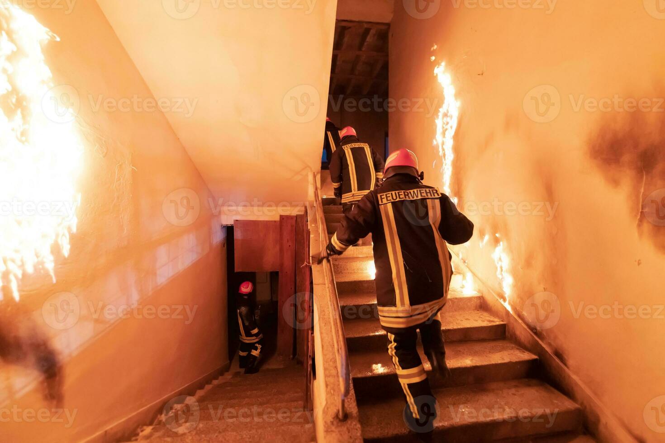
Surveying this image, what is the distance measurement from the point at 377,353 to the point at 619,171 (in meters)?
1.96

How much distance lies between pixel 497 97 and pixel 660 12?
1.18 m

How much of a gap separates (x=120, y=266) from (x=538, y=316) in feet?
11.1

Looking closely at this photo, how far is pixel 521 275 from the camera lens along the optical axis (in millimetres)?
2338

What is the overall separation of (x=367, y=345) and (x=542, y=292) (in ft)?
4.67

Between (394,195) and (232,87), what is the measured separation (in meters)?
2.37

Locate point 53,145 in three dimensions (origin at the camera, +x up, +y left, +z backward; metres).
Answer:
(0.47, 1.71, -1.69)

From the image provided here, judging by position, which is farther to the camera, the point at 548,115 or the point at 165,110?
the point at 165,110

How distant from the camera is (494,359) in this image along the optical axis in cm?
212

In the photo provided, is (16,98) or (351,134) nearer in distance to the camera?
(16,98)

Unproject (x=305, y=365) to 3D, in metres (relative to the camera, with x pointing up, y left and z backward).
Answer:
(-2.11, 0.40, -4.06)

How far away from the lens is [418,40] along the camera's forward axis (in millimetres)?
4184

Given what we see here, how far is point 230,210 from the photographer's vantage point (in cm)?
516

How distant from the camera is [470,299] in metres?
2.74

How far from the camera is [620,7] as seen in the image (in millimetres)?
1567

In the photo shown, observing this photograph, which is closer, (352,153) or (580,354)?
(580,354)

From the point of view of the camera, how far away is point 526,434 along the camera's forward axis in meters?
1.78

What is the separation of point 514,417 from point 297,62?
3427mm

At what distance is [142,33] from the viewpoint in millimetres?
2404

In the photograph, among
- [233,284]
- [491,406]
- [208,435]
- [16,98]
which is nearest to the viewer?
[16,98]

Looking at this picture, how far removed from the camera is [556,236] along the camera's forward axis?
2.02m

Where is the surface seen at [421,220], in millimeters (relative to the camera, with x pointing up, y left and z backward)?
(7, -530, -1644)

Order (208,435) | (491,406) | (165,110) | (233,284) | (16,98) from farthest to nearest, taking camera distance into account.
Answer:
(233,284)
(165,110)
(208,435)
(491,406)
(16,98)
